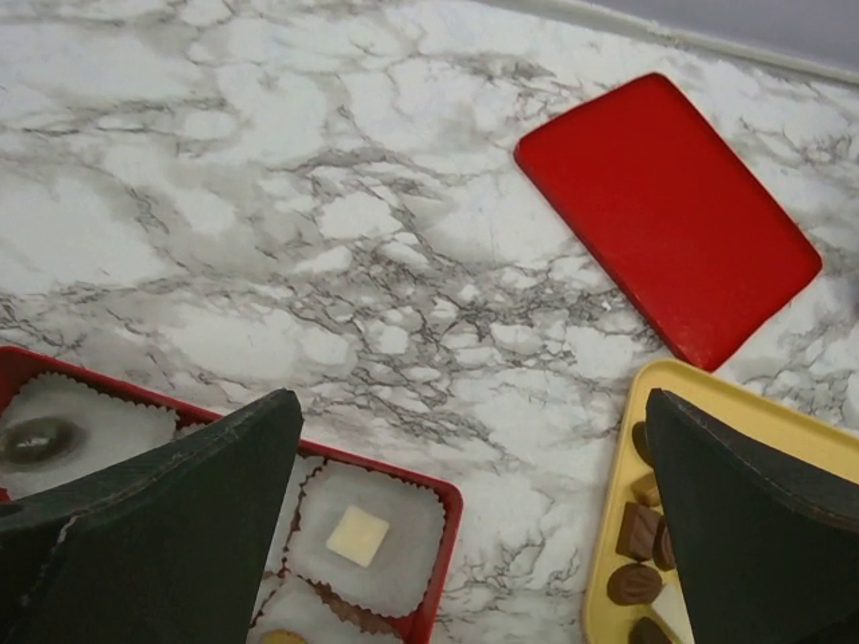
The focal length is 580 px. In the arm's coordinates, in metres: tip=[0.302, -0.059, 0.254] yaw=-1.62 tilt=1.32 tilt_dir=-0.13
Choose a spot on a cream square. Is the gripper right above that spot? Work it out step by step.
Cream square: at (357, 535)
Where the gripper would land: (376, 512)
Error right in the picture ≈ -0.009 m
Error up in the picture ≈ -0.013 m
Picture right, in the arm's axes = (cos(yaw), sin(yaw)) = (cos(-1.62), sin(-1.62)) = (-0.049, -0.999)
Picture up, in the arm's axes = (-sin(yaw), cos(yaw)) = (0.999, -0.049)
Move = error right · picture right + error up · picture up = -0.009 · (-0.049, -0.999) + (-0.013) · (0.999, -0.049) = (-0.013, 0.010) m
Goal = tip + move = (0.302, -0.059) + (-0.013, 0.010) = (0.289, -0.049) m
Distance to move = √((-0.013)² + 0.010²) = 0.016 m
Lined up (within 0.02 m)? 0.016 < 0.02, so yes
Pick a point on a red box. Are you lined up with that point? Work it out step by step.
Red box: at (10, 365)
Where the gripper would land: (376, 512)
Error right in the picture ≈ -0.191 m
Error up in the picture ≈ 0.062 m
Picture right, in the arm's axes = (cos(yaw), sin(yaw)) = (cos(-1.62), sin(-1.62)) = (-0.049, -0.999)
Picture up, in the arm's axes = (-sin(yaw), cos(yaw)) = (0.999, -0.049)
Move = error right · picture right + error up · picture up = -0.191 · (-0.049, -0.999) + 0.062 · (0.999, -0.049) = (0.071, 0.188) m
Goal = tip + move = (0.302, -0.059) + (0.071, 0.188) = (0.373, 0.129) m
Distance to move = √(0.071² + 0.188²) = 0.201 m
Lined up (within 0.02 m)? 0.201 ≥ 0.02, so no
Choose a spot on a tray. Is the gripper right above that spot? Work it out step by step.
Tray: at (776, 425)
Where the gripper would land: (376, 512)
Error right in the picture ≈ 0.314 m
Error up in the picture ≈ 0.077 m
Picture right, in the arm's axes = (cos(yaw), sin(yaw)) = (cos(-1.62), sin(-1.62)) = (-0.049, -0.999)
Picture up, in the arm's axes = (-sin(yaw), cos(yaw)) = (0.999, -0.049)
Move = error right · picture right + error up · picture up = 0.314 · (-0.049, -0.999) + 0.077 · (0.999, -0.049) = (0.062, -0.317) m
Goal = tip + move = (0.302, -0.059) + (0.062, -0.317) = (0.364, -0.376) m
Distance to move = √(0.062² + (-0.317)²) = 0.323 m
Lined up (within 0.02 m)? 0.323 ≥ 0.02, so no
